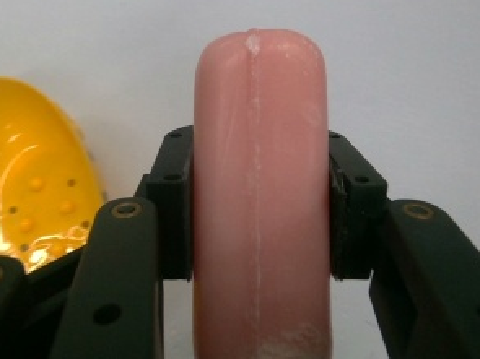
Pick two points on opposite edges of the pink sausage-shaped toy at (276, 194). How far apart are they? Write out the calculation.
Physical size ≈ 3.1 cm
Edge pixels: (194, 194), (327, 194)
Size in pixels = 327 - 194 = 133 px
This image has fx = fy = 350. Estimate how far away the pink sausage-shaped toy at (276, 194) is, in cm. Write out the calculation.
Distance from the camera = focal length * physical size / size in pixels = 350 * 3.1 / 133 = 8.2 cm
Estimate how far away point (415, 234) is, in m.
0.068
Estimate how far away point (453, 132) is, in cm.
22.7
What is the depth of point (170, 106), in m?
0.223
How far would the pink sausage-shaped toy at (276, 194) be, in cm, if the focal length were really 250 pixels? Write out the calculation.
Distance from the camera = focal length * physical size / size in pixels = 250 * 3.1 / 133 = 5.8 cm
